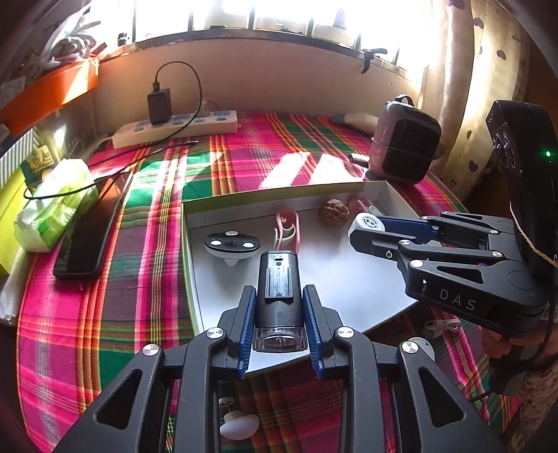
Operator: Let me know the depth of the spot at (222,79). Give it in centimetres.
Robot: ~38.7 cm
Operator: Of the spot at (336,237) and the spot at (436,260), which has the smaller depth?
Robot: the spot at (436,260)
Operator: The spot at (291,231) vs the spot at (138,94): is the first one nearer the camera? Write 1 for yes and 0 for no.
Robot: 1
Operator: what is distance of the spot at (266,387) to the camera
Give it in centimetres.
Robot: ~12.1 cm
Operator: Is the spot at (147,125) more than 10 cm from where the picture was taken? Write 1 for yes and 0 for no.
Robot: 1
